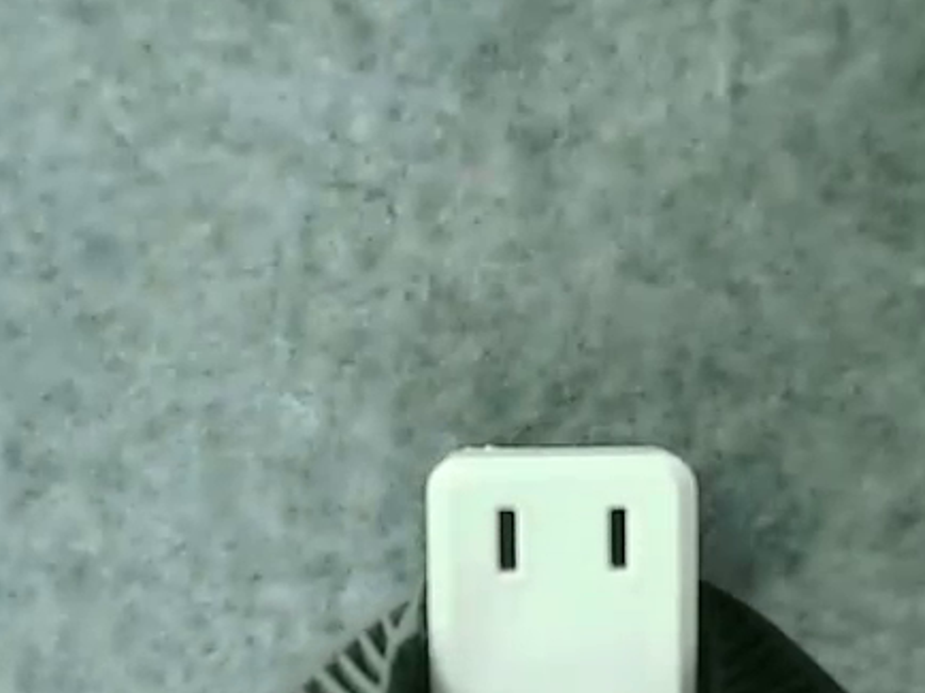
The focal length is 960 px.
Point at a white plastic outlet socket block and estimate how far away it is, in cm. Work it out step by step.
Pixel: (563, 551)
Opposite edges: (433, 688), (693, 688)
Span in pixels = 693 - 433 = 260 px
Physical span ~ 2.7 cm
Depth = focal length * physical span / span in pixels = 960 * 2.7 / 260 = 10.0 cm
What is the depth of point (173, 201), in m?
0.10
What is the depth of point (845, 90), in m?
0.10
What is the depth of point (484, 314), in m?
0.11
